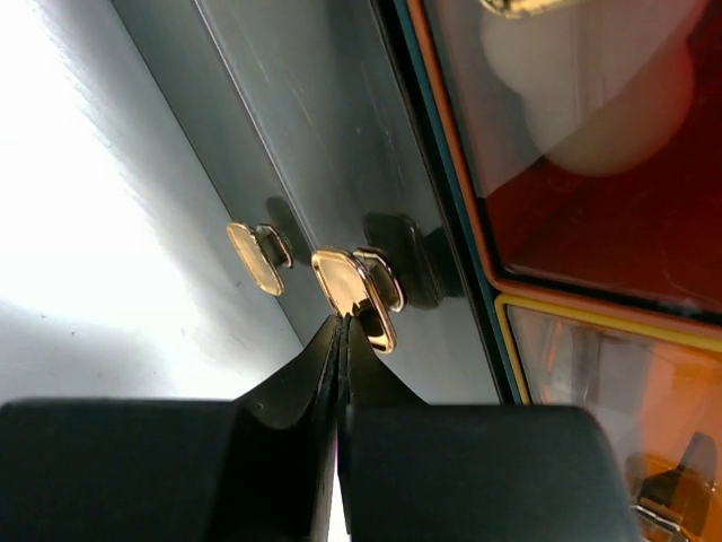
Q1. distance camera the surface at x=447, y=337
Answer in cm. Reply in plain English.
A1. 15 centimetres.

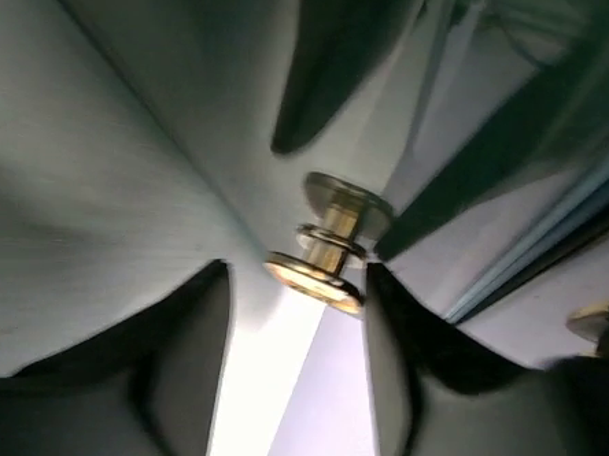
Q2. distance camera the surface at x=181, y=445
Answer in cm. Reply in plain English.
A2. 9 centimetres.

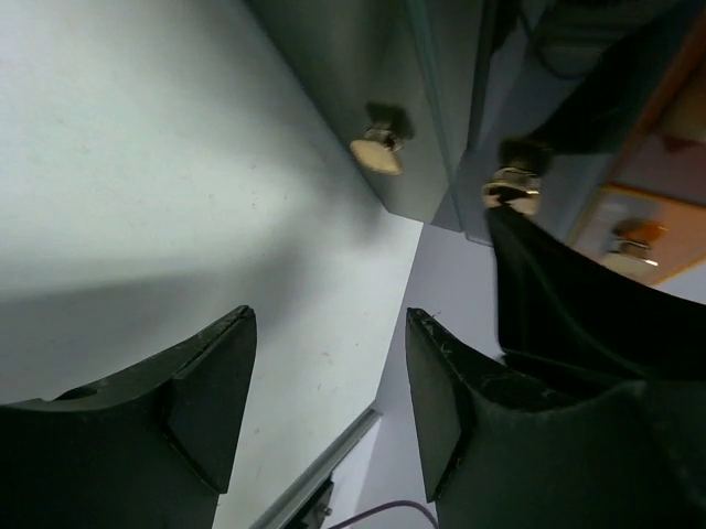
Q3. distance camera the surface at x=257, y=450
Answer in cm. Reply in plain English.
A3. 34 centimetres.

